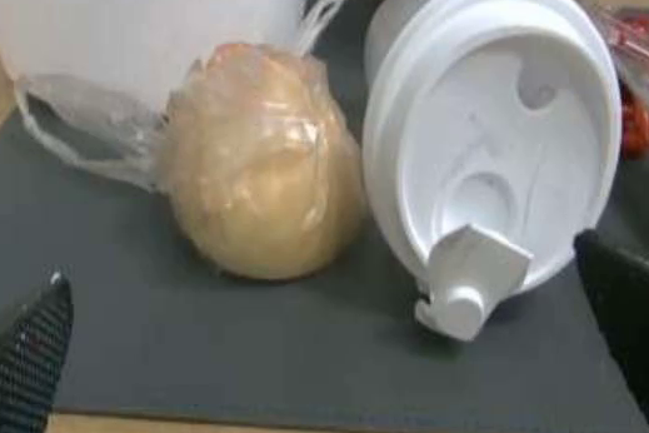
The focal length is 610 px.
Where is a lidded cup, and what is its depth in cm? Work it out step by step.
Pixel: (488, 139)
Opposite edges: (362, 157), (619, 157)
Apparent size = 619 - 362 = 257 px
Real size ~ 8.6 cm
Distance from the camera = focal length * real size / apparent size = 610 * 8.6 / 257 = 20.4 cm
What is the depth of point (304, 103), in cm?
22.0
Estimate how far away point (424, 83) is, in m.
0.195
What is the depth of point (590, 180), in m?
0.205
